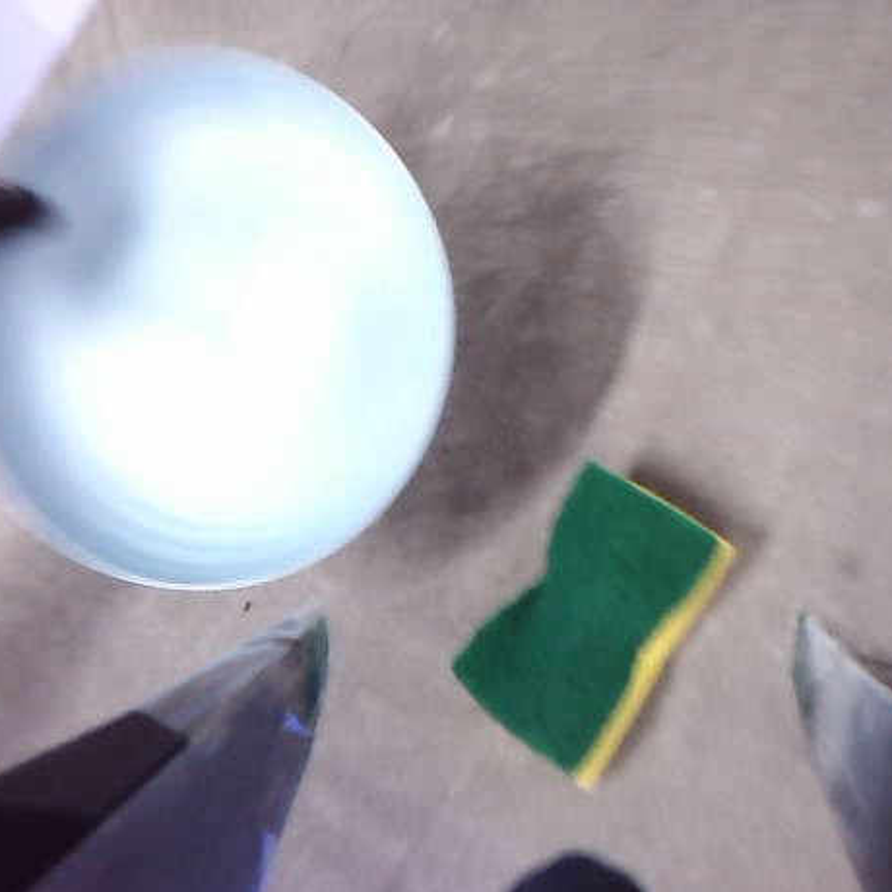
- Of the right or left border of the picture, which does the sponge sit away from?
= left
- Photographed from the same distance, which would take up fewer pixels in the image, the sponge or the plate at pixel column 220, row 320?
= the sponge
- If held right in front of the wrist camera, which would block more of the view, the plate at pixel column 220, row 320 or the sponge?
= the plate
